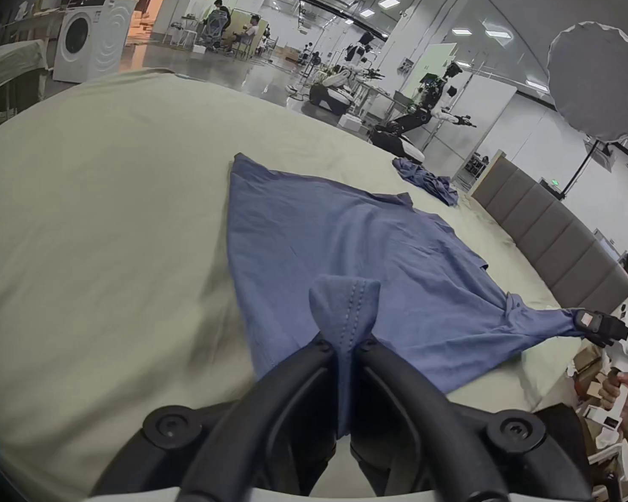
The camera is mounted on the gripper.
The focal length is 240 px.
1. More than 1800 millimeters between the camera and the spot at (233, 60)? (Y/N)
Y
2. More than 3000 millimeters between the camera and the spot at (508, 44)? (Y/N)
Y
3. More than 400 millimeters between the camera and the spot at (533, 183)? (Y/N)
Y
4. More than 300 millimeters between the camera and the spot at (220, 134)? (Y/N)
Y
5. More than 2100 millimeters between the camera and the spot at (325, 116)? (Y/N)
Y
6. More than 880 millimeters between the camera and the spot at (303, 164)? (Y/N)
N
